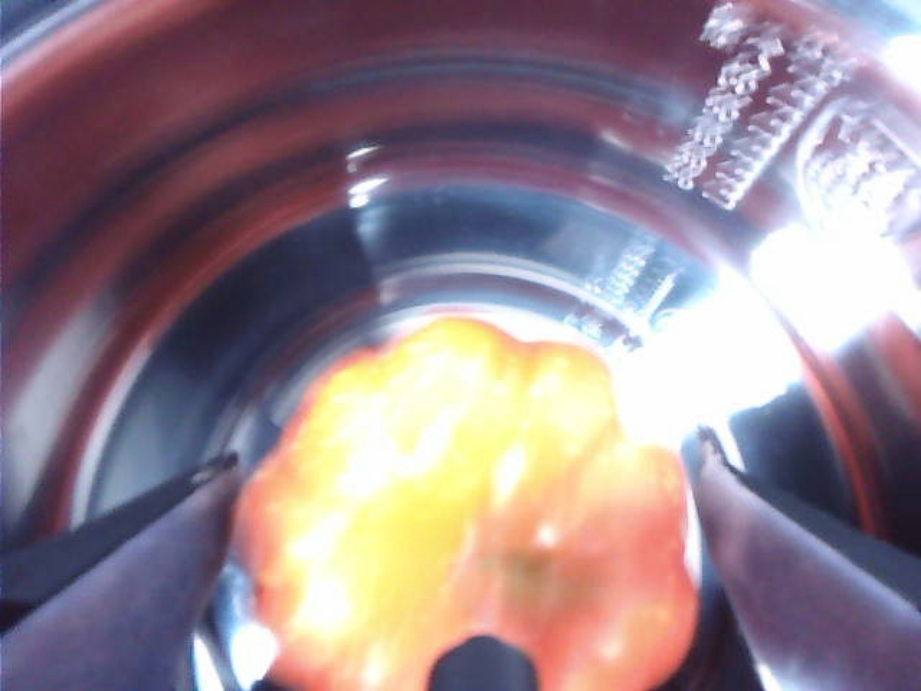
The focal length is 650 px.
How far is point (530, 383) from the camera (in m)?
0.117
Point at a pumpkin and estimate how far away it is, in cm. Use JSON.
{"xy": [468, 504], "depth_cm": 10.6}
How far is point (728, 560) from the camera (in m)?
0.115
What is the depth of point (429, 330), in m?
0.125
